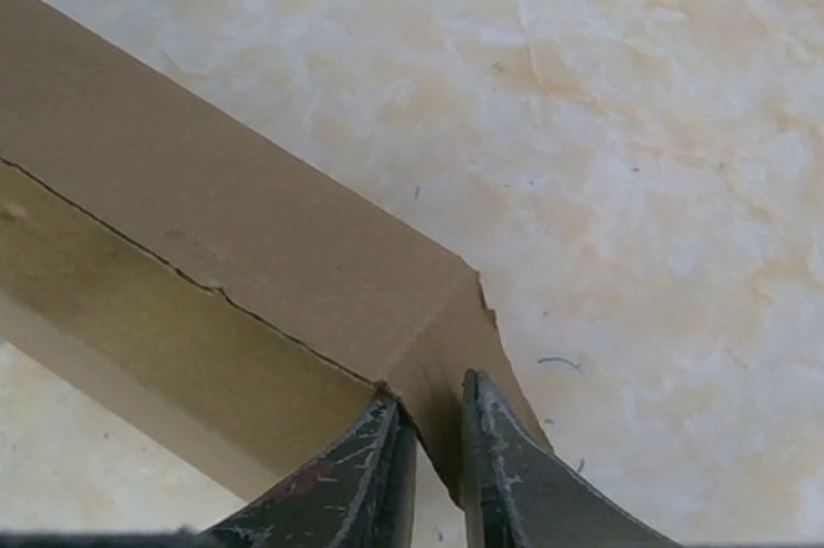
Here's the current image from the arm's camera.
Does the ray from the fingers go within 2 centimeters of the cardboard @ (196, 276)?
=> no
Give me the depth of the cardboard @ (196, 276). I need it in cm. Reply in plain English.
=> The distance between the lens and the cardboard @ (196, 276) is 13.9 centimeters.
